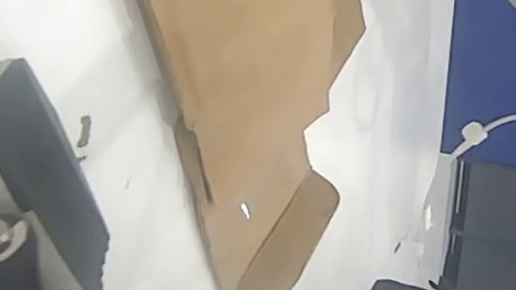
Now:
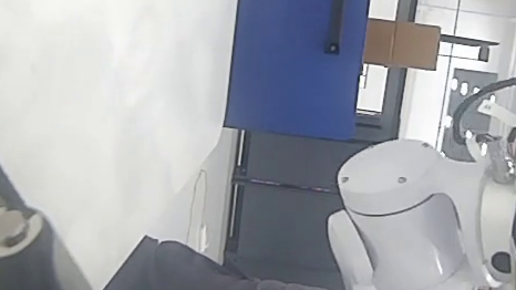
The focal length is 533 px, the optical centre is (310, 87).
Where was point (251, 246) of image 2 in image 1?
[478, 224]
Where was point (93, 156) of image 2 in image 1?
out of view
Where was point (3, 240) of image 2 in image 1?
on the gripper
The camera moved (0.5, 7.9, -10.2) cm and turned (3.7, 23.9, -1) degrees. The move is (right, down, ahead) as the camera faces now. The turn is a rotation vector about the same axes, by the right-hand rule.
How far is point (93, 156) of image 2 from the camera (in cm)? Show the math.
Match in image 1: out of view, so can't triangulate
Depth: about 29.7 cm
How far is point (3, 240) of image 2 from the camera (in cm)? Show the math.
Match in image 1: it moves with the camera, so can't triangulate
Depth: about 7.5 cm
